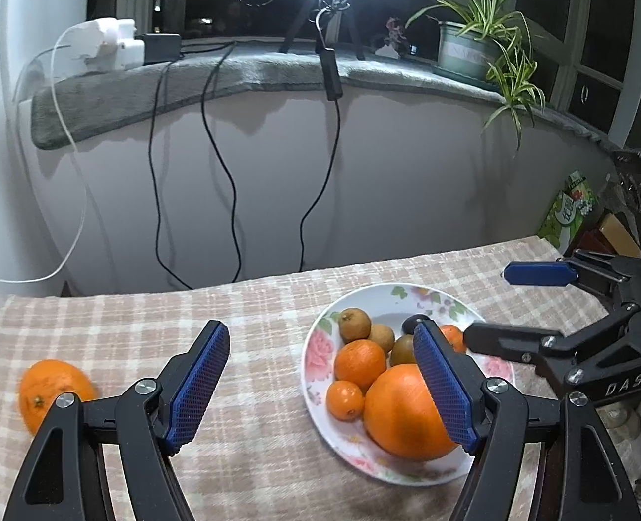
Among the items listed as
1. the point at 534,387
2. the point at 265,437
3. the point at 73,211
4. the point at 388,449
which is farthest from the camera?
the point at 73,211

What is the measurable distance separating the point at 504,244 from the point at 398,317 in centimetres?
27.0

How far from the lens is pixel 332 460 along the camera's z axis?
185mm

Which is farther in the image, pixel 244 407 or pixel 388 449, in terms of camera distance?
pixel 244 407

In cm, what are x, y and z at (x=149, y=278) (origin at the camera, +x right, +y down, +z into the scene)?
(-29.9, 3.4, 47.4)

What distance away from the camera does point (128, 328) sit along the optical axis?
237mm

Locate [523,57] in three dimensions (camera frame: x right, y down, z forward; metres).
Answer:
(0.290, -0.283, 0.289)

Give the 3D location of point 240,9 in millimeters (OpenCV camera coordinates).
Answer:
(-288, -882, 783)

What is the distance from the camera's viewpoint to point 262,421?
202 mm

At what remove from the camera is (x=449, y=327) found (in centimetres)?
23.9

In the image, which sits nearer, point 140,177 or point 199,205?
point 140,177

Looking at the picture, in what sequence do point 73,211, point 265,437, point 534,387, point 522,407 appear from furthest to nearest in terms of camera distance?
point 73,211 → point 534,387 → point 265,437 → point 522,407

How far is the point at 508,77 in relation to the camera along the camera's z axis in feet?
1.054

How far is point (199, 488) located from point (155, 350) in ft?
0.406

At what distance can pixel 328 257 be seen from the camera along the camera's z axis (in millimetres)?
569

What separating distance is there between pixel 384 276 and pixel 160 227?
0.335m

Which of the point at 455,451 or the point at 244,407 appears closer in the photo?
the point at 455,451

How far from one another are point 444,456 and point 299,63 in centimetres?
42.8

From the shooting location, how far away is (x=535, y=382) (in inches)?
9.28

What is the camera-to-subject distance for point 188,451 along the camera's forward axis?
0.173 m

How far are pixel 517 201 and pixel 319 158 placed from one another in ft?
1.776

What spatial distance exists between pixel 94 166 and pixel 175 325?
0.269 m

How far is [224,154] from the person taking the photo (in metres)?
0.382
